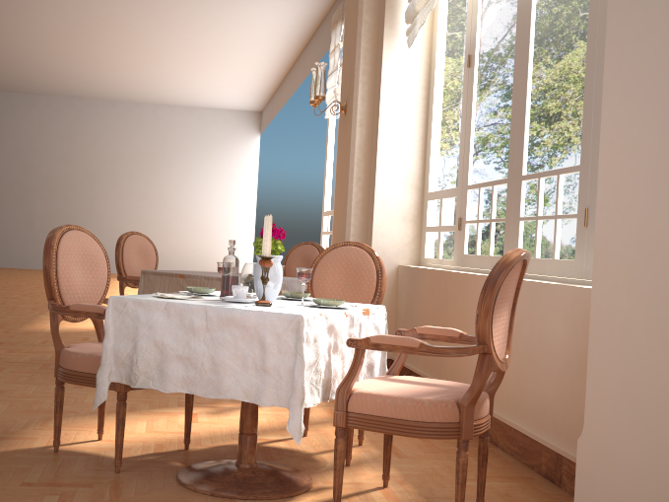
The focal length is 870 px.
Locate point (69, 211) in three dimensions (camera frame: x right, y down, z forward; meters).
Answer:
(-6.10, -0.91, 19.83)

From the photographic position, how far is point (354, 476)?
11.4ft

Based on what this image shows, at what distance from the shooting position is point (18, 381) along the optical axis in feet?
16.7

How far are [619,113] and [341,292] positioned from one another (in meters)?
1.88

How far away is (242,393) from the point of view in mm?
2867

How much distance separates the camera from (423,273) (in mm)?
5572

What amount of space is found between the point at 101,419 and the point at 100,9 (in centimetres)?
938

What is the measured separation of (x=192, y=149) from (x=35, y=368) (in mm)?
15100

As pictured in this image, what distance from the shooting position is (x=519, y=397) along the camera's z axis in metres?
3.96

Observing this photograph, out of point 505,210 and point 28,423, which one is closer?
point 28,423

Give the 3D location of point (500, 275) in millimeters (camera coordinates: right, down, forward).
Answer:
(520, 77, 2783)

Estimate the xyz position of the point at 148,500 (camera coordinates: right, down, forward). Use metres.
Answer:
(-0.64, 0.85, 2.96)

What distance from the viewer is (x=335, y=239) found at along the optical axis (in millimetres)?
6729

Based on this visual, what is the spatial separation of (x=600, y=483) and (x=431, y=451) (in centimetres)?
158

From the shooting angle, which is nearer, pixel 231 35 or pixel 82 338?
pixel 82 338

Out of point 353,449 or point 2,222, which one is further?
point 2,222

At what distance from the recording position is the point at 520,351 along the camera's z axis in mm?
3975

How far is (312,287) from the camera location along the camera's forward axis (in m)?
4.16

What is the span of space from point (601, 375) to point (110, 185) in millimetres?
18553

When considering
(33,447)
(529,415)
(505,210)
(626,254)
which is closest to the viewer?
(626,254)

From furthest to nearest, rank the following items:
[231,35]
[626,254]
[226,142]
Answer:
[226,142] > [231,35] > [626,254]

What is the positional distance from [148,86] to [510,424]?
49.9 ft

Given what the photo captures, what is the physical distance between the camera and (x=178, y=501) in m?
2.97
